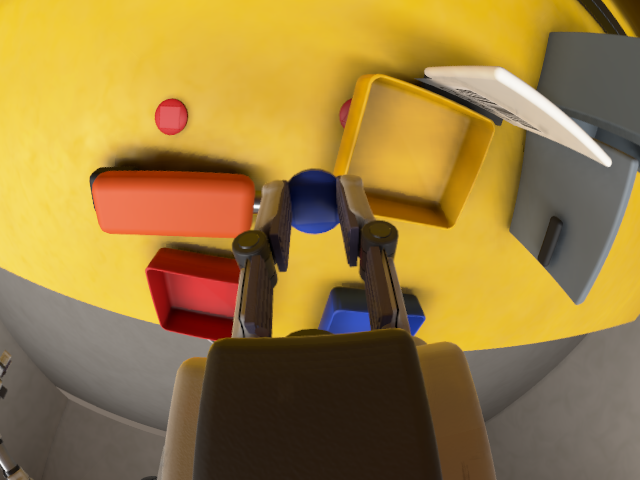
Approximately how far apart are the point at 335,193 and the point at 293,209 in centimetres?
2.5

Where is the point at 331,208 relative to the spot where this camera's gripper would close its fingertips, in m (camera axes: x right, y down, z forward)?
(0.009, -0.003, 0.013)

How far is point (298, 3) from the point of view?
0.170 meters

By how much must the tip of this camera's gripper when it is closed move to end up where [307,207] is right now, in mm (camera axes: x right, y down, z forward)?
(-4, -4, 12)

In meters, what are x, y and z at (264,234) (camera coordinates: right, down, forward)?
(-0.022, -0.002, 0.106)

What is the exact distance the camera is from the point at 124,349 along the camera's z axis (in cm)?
169.9

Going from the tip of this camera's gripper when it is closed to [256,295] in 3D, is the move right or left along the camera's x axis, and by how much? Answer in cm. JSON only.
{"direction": "left", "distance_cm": 1.8}

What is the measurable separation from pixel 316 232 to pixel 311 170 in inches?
1.43

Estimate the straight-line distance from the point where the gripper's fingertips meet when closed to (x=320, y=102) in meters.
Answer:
0.143

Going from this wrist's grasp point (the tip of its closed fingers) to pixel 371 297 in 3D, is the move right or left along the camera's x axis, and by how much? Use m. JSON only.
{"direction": "right", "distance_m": 0.021}

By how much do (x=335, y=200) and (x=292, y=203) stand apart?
0.024 m

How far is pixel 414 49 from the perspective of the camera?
195 millimetres

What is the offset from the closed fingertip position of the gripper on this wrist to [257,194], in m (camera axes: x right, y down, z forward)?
(-0.060, -0.031, 0.126)

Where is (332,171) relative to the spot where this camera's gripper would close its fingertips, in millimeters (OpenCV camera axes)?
(15, -54, 127)

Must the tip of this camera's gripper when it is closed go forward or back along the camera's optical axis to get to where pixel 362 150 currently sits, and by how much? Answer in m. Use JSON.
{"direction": "forward", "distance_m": 0.107}

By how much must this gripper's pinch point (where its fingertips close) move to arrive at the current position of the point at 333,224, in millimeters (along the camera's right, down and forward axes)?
(11, 5, 18)

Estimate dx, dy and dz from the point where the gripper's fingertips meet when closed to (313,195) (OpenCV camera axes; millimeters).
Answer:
(-1, -10, 9)

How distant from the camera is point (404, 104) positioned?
0.721ft

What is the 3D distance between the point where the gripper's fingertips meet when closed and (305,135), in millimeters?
136

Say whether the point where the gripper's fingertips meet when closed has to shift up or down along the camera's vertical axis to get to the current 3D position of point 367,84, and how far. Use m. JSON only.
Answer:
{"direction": "up", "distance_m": 0.101}
